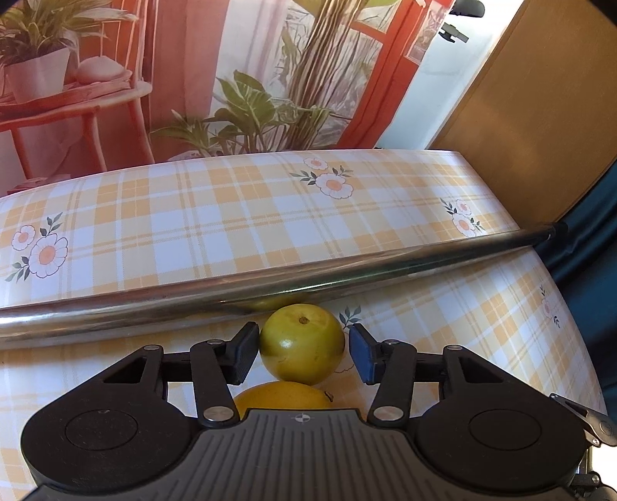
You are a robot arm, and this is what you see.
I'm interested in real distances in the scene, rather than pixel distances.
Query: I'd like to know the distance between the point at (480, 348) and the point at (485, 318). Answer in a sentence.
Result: My estimate is 3.5cm.
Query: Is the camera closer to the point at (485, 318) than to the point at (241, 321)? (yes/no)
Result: no
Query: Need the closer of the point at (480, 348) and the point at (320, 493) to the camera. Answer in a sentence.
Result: The point at (320, 493) is closest.
